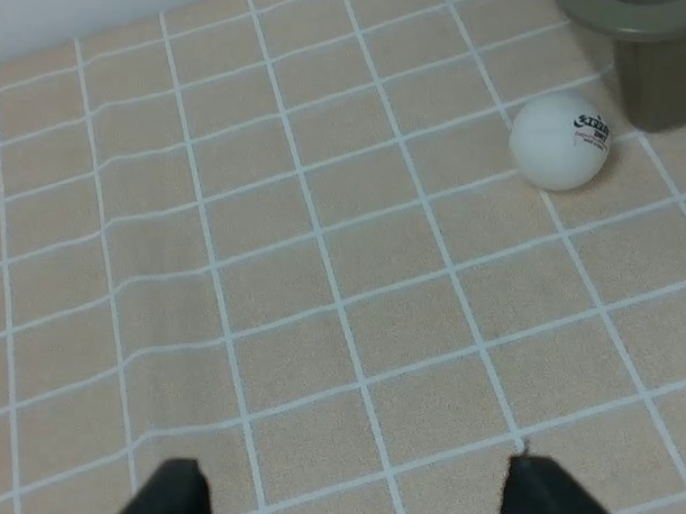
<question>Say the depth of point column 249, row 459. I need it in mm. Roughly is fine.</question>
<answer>About 375 mm.</answer>
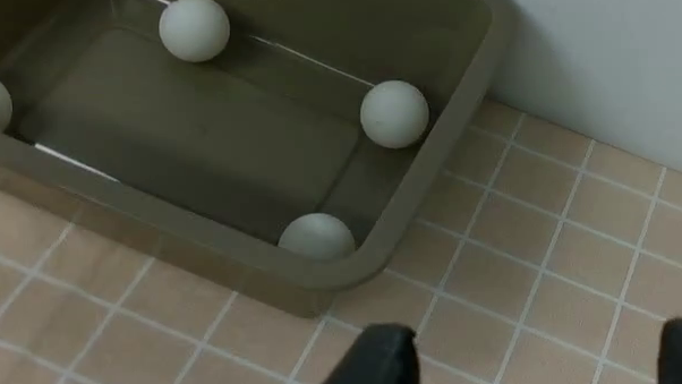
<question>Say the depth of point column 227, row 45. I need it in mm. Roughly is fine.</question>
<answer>About 665 mm.</answer>
